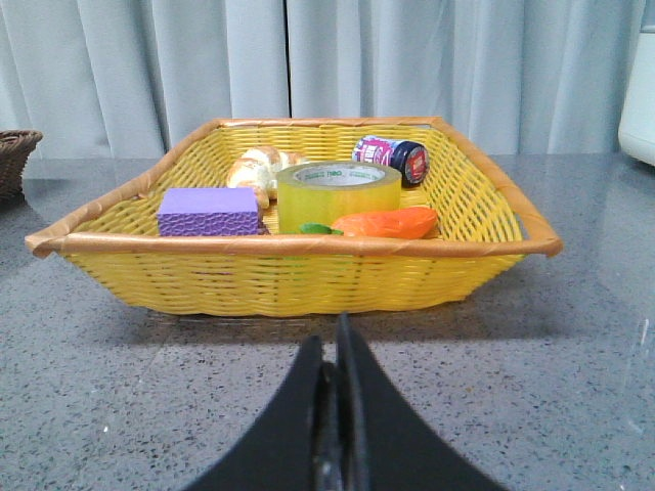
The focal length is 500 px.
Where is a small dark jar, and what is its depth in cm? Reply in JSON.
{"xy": [394, 155], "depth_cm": 54.2}
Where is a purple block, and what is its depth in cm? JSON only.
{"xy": [210, 212], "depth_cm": 31.0}
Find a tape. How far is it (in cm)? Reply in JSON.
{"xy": [338, 195], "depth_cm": 39.6}
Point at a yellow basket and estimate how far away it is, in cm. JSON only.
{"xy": [308, 270], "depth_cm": 28.0}
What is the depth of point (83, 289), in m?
0.378
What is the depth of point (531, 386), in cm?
26.3
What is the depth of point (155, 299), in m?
0.304
